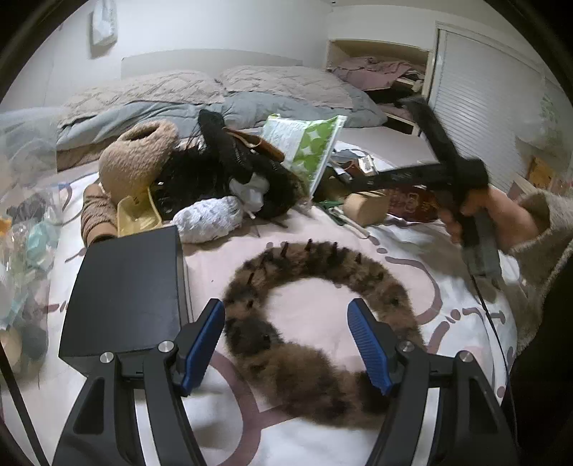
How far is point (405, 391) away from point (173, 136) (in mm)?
346

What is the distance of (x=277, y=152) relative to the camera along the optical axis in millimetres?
256

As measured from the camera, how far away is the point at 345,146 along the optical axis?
0.543 metres

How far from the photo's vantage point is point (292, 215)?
0.929ft

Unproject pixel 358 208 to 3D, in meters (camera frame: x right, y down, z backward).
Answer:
(0.093, -0.047, -0.262)

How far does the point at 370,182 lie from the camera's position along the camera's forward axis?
23.3cm

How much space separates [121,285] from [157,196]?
16.0 centimetres

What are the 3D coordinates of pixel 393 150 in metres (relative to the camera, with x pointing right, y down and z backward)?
(0.407, -0.353, -0.690)

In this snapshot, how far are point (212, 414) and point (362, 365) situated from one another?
10.6 centimetres

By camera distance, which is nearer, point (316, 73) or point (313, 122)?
point (313, 122)

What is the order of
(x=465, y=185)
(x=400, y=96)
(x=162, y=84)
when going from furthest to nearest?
(x=400, y=96)
(x=162, y=84)
(x=465, y=185)

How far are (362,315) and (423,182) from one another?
0.498 ft

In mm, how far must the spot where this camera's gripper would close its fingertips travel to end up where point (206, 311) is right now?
49

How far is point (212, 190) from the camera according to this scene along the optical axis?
10.13 inches

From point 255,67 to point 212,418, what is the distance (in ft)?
3.852

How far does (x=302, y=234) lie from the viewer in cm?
25.4

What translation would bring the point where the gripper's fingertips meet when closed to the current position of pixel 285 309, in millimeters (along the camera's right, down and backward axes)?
(1, 16, -39)

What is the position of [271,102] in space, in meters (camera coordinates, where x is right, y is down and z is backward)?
(-0.051, -0.581, -0.755)

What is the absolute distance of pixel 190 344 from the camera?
0.246 feet

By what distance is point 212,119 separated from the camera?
28.6 centimetres

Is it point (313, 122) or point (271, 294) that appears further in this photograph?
point (313, 122)

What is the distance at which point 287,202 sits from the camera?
0.276 m

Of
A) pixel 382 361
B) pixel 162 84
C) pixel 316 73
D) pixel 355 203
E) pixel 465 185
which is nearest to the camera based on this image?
pixel 382 361

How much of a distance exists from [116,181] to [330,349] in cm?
33.0

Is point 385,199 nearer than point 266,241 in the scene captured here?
No

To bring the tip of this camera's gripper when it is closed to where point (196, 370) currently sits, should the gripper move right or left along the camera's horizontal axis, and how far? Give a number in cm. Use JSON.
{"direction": "left", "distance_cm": 3.3}

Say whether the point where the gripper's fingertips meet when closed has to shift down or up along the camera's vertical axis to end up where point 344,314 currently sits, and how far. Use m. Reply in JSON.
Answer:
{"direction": "down", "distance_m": 0.021}
